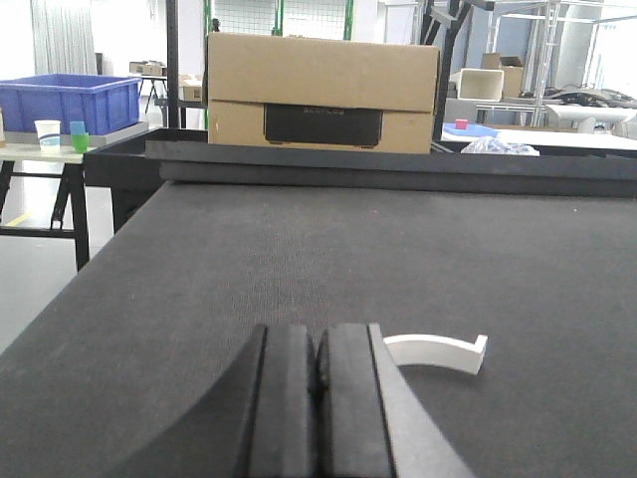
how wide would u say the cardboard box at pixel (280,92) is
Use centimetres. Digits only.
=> 21
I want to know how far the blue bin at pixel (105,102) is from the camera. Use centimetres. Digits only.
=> 155
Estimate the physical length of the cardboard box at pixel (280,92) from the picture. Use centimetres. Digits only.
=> 45
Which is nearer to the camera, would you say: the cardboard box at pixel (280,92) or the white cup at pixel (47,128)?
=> cardboard box
